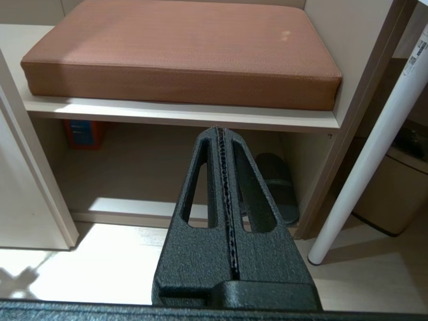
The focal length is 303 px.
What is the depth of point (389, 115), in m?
0.50
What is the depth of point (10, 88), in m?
0.55
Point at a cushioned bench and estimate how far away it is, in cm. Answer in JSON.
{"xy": [188, 44], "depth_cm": 68.9}
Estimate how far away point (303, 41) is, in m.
0.70
